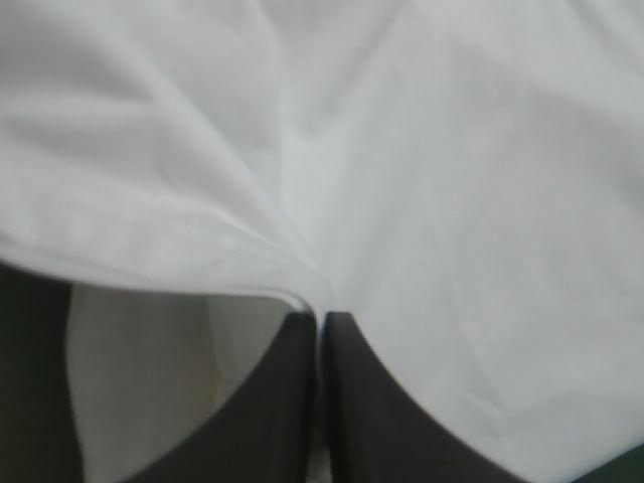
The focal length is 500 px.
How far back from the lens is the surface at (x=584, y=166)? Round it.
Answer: Looks like 10 in.
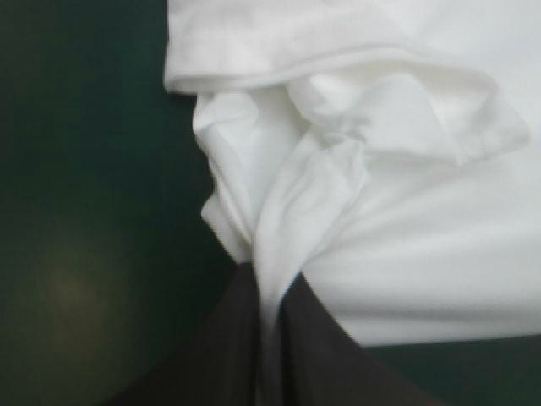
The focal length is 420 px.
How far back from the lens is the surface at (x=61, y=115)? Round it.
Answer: Looks like 7 in.
